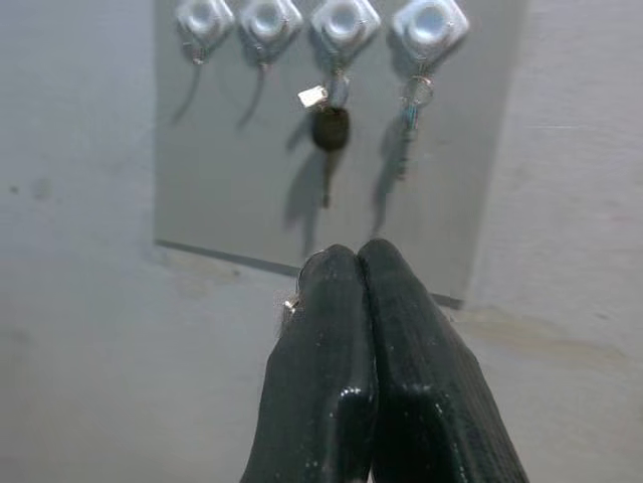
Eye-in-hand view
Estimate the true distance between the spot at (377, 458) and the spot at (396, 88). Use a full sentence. The vector from the spot at (377, 458) to the spot at (396, 88) has a length of 29.4 cm.
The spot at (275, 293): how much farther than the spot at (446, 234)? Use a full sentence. Along the viewing axis, the spot at (275, 293) lies beyond the spot at (446, 234) by 6.2 cm.
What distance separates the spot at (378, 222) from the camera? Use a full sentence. The range from the camera to the spot at (378, 222) is 33.8 cm.
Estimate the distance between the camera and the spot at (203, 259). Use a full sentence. In camera coordinates, the spot at (203, 259) has a depth of 40.4 cm.
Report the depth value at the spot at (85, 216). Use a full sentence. The distance from the camera to the spot at (85, 216) comes out to 44.0 cm.
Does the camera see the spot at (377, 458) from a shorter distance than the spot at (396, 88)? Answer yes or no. Yes.
